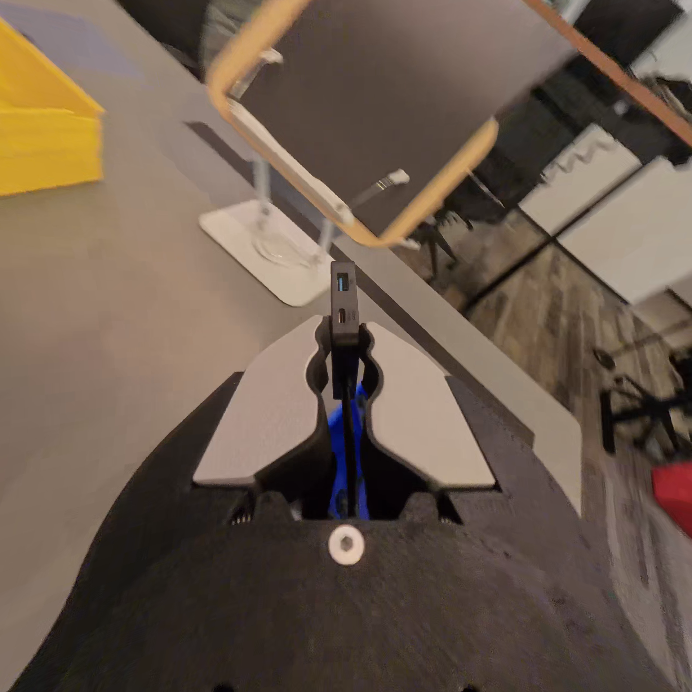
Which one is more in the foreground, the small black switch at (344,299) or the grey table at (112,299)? the small black switch
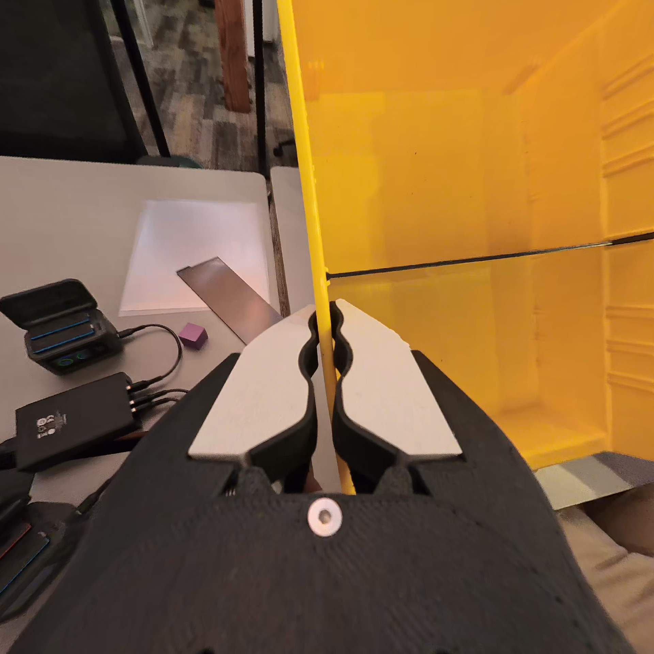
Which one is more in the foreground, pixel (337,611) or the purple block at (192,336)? pixel (337,611)
